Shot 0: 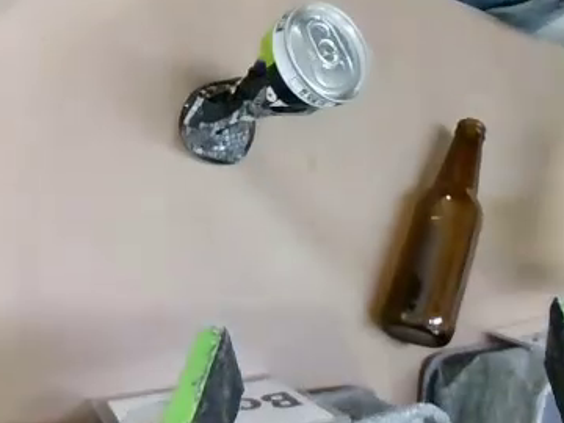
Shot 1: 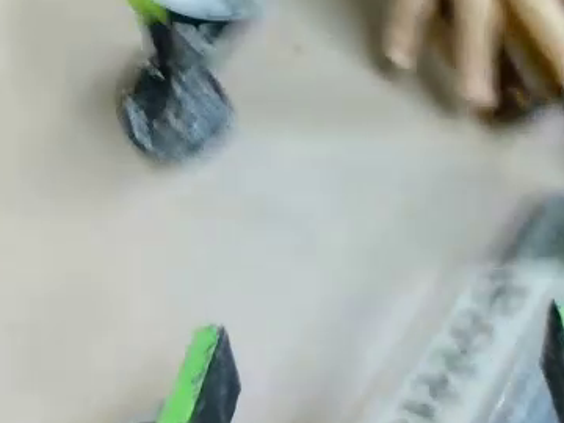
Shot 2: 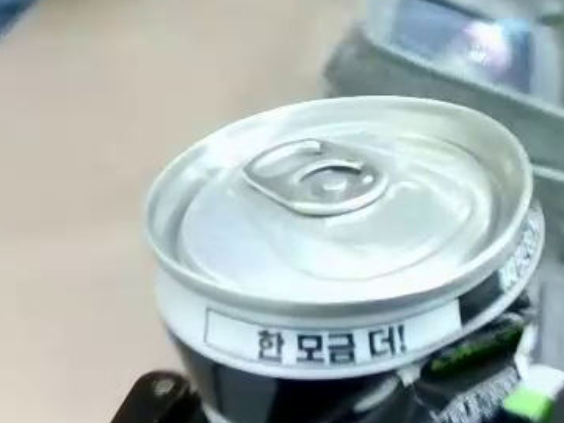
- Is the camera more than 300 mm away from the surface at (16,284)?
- Yes.
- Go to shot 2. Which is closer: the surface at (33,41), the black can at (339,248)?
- The black can at (339,248).
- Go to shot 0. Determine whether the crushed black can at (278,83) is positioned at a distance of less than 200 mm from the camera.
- No.
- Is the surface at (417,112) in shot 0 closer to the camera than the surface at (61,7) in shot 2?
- Yes.
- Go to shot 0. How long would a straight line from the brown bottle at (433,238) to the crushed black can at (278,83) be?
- 198 mm.
